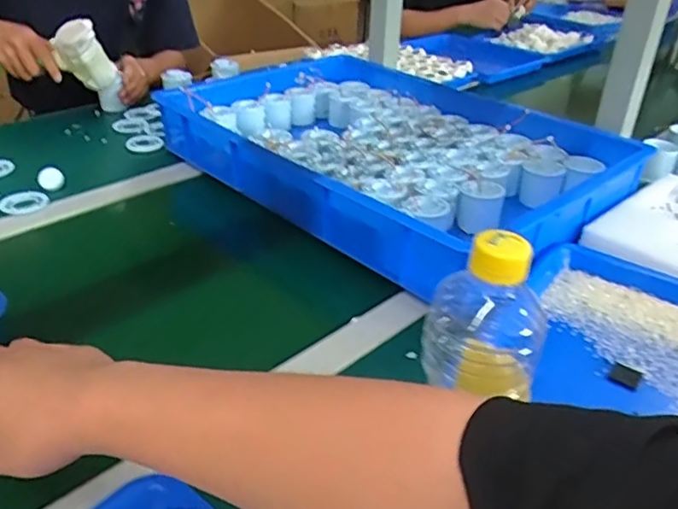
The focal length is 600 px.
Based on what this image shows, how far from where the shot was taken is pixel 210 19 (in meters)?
1.981

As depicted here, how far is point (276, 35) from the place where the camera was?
1839mm

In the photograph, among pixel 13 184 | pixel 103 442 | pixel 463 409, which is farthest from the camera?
pixel 13 184

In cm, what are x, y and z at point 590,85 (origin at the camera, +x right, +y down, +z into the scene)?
(73.1, -49.0, 175.4)

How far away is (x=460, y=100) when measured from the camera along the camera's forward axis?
96.0cm

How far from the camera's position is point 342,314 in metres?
0.711

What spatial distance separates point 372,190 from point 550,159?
277 millimetres

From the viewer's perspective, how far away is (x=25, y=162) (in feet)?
2.926

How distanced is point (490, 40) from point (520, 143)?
0.756 metres

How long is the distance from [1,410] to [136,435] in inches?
4.04

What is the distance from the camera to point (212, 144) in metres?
0.827

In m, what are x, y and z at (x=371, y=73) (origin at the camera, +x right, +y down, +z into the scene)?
(0.058, -0.318, 1.065)

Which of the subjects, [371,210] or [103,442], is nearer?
[103,442]

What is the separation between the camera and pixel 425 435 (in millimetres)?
263

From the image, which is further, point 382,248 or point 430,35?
point 430,35

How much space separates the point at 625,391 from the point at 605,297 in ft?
0.457

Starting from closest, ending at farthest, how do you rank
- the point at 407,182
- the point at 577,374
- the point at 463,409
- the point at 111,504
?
the point at 463,409, the point at 111,504, the point at 577,374, the point at 407,182

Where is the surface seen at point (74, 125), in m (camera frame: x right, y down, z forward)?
(-0.450, -0.219, 1.028)

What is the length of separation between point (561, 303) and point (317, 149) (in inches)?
15.18

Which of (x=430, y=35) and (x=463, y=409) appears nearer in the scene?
(x=463, y=409)

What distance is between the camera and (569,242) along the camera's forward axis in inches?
28.01

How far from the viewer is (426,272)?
0.610 m

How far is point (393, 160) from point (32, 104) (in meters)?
0.930
